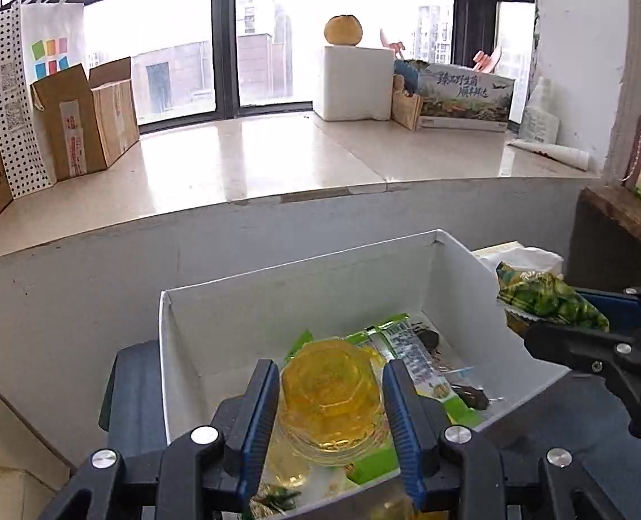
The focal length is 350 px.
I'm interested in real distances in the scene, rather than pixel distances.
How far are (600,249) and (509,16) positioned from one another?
0.712 meters

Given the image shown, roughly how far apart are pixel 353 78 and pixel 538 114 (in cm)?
44.4

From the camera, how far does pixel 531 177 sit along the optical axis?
0.508 m

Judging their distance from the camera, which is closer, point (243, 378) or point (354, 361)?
point (354, 361)

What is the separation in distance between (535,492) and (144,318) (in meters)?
0.481

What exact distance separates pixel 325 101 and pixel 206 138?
0.896 ft

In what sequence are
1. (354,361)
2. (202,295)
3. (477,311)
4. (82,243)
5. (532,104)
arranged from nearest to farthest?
(354,361) < (202,295) < (477,311) < (82,243) < (532,104)

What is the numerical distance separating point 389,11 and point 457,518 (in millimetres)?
1084

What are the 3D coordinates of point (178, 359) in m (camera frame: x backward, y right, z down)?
(-0.264, -0.119, 0.081)

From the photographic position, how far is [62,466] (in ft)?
1.814

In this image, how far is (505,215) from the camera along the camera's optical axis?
1.739 ft

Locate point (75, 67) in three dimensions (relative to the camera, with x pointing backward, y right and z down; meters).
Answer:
(-0.417, -0.421, -0.336)

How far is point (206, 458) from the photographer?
0.071 m

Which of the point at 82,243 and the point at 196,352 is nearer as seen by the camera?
the point at 196,352

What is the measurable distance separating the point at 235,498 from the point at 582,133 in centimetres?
87.7

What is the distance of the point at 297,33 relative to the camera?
78.5cm

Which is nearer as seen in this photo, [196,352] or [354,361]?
[354,361]

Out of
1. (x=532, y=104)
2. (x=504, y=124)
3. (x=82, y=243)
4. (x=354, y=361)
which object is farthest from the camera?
(x=504, y=124)

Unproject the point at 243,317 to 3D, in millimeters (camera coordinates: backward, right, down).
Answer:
(-318, -73, 53)

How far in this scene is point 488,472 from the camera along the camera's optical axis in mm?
59

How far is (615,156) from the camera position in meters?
0.535

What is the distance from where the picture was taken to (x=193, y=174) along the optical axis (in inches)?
19.08

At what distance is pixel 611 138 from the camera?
0.513 metres
